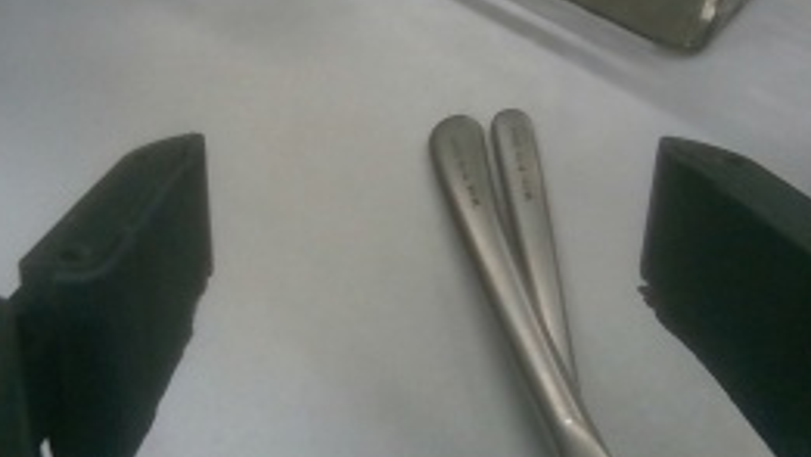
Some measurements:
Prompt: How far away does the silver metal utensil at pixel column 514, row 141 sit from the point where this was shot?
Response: Looks like 0.217 m.

